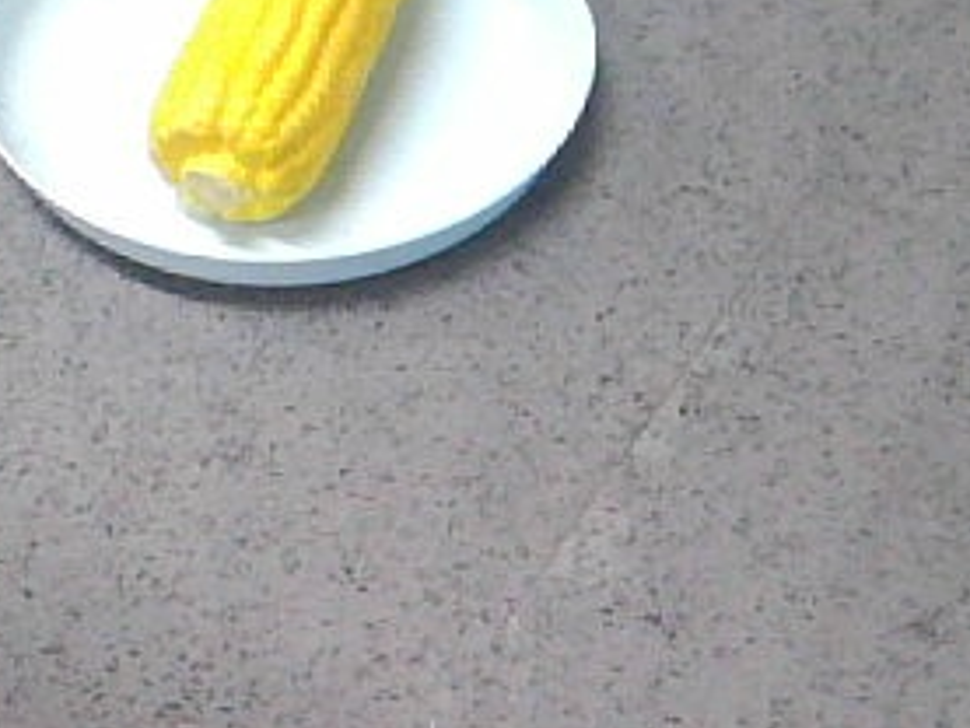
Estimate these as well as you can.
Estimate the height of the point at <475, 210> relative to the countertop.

Its height is 2.1 centimetres.

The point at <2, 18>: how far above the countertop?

Its height is 1.5 centimetres.

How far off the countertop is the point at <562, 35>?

Its height is 1.6 centimetres.

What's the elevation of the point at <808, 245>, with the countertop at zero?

It's 0.0 centimetres up.

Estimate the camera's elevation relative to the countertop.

It's 34.6 centimetres up.

